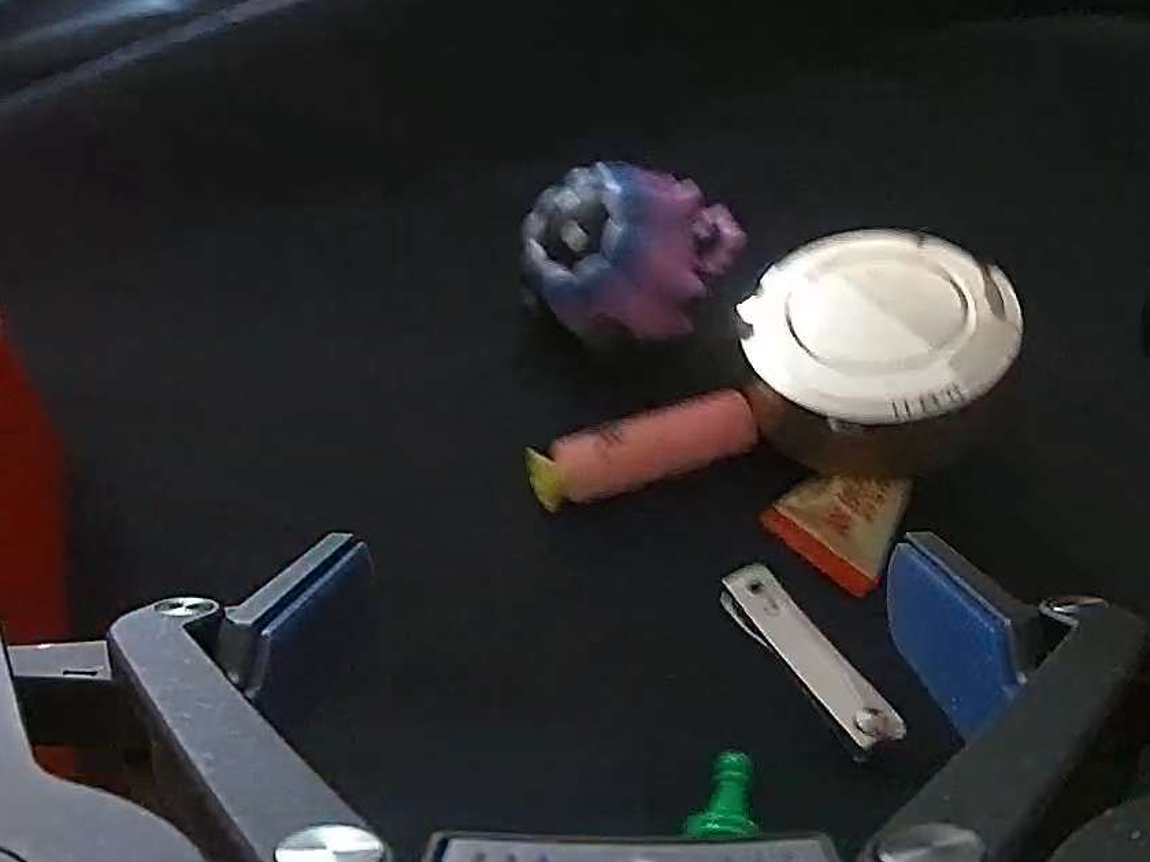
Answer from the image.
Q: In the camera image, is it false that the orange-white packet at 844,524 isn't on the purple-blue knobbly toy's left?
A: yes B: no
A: B
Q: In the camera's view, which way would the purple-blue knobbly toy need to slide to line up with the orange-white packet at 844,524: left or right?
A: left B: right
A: B
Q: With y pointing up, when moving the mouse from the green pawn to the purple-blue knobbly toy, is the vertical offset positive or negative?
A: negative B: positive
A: B
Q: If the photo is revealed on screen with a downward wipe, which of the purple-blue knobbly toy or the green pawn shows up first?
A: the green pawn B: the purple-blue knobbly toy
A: B
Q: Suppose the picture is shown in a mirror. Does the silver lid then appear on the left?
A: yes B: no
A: A
